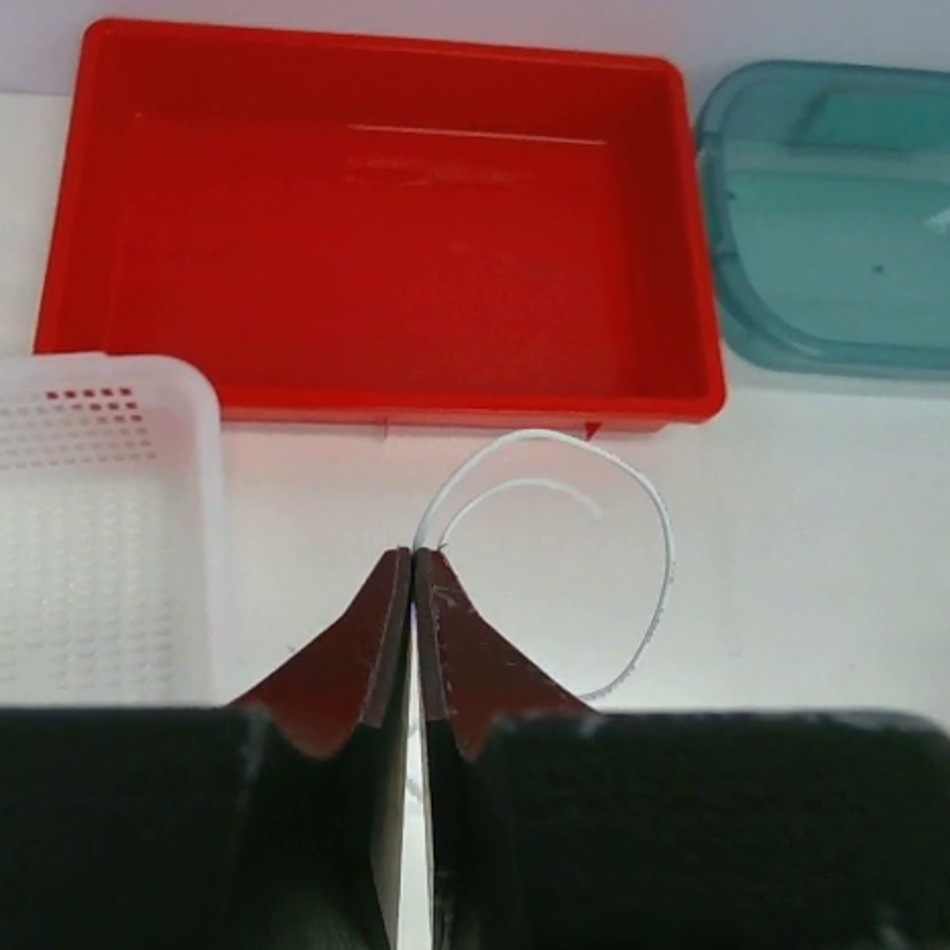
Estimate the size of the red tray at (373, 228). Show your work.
Physical span ≈ 43.5 cm
Edge pixels: (60, 211), (707, 255)
Span in the image = √((707 − 60)² + (255 − 211)²) = 648 px
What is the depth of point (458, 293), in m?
0.592
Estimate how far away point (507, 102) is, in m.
0.604
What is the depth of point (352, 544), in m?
0.539
